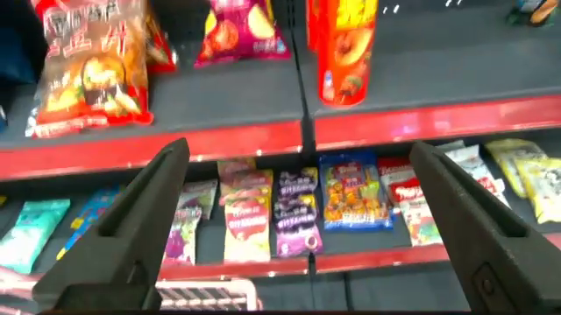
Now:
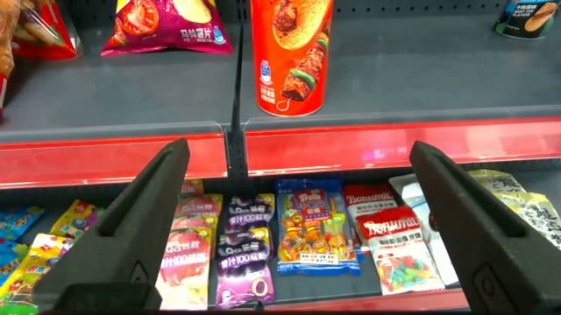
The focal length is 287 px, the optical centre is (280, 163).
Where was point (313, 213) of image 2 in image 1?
[351, 182]
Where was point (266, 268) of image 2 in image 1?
[314, 226]
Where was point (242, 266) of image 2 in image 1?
[295, 225]
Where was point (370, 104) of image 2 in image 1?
[400, 95]
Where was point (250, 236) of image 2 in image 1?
[299, 202]
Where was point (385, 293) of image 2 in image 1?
[414, 245]
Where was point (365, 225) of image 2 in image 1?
[396, 190]
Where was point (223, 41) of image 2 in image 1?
[284, 49]
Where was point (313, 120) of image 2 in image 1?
[361, 109]
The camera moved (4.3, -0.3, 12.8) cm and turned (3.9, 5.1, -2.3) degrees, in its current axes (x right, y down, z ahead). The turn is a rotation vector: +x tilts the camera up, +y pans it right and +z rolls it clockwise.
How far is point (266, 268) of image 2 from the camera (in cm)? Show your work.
Match in image 1: (314, 226)
Lens distortion: small
Corrected for the turn = (314, 226) rotated by (-3.9, -5.1, 2.3) degrees = (286, 247)
Disparity in y = 247 - 268 = -21 px
Pixels from centre = 247 - 163 = 84 px
Depth = (focal length * move down - pixels from centre * move ahead) / disparity = (287 * (-0.3) - 84 * 12.8) / (-21) = (-86.1 - 1075.2) / (-21) = -1161.3 / (-21) = 55.3 cm
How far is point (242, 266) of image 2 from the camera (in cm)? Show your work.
Match in image 1: (295, 225)
Lens distortion: small
Corrected for the turn = (295, 225) rotated by (-3.9, -5.1, 2.3) degrees = (267, 246)
Disparity in x = 267 - 242 = 25 px
Pixels from centre = 267 - 280 = -13 px
Depth = (focal length * move right - pixels from centre * move ahead) / disparity = (287 * 4.3 - (-13) * 12.8) / 25 = (1234.1 - (-166.4)) / 25 = 1400.5 / 25 = 56.0 cm
